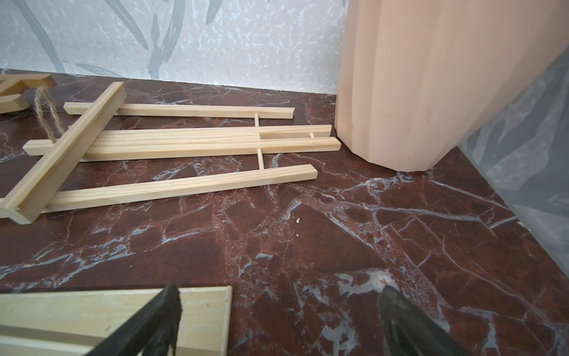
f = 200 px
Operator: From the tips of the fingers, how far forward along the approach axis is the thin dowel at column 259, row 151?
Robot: 7.3 in
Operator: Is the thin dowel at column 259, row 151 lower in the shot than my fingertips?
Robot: no
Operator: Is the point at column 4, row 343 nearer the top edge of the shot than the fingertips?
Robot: no
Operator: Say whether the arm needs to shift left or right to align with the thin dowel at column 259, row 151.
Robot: left
